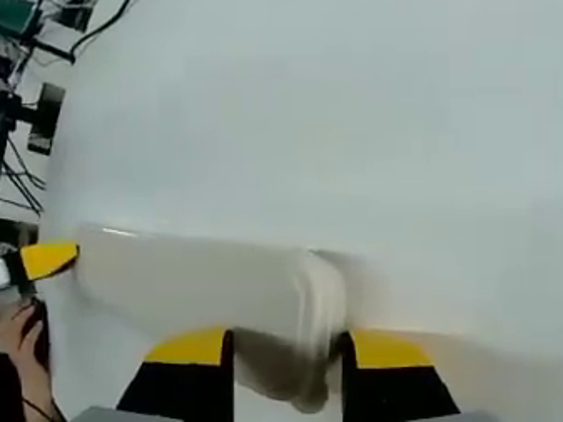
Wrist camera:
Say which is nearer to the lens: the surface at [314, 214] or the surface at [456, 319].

surface at [456, 319]

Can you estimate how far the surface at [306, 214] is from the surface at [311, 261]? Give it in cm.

4

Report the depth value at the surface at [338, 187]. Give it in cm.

14

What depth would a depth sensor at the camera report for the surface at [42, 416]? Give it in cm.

38

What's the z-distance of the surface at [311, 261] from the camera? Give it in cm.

11

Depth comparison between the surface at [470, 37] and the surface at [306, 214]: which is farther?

surface at [306, 214]

